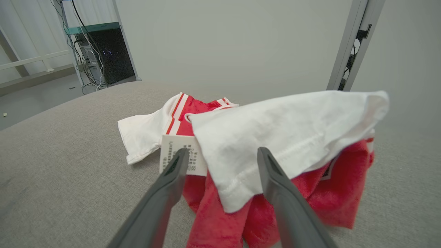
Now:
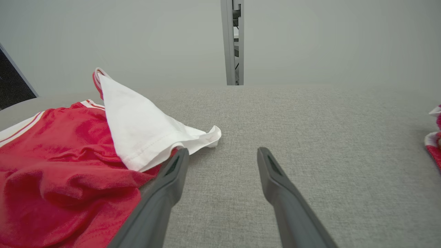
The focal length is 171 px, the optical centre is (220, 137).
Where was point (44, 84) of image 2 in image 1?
[145, 68]
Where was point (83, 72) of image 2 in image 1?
[180, 66]
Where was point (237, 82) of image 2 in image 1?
hidden
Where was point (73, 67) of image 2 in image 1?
[173, 59]
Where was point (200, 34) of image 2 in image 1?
[310, 49]
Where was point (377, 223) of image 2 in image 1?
out of view
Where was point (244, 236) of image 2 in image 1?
out of view
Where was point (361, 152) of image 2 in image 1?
out of view
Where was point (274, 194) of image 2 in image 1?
on the gripper
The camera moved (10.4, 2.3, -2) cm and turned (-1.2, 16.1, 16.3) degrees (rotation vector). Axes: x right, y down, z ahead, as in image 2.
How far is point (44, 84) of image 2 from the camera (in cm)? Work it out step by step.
In image 1: (145, 68)
Lens distortion: too large to triangulate
Depth by eye ≈ 77.4 cm
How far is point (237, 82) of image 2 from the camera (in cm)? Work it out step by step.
In image 1: hidden, so can't triangulate
Depth by eye ≈ 68.4 cm
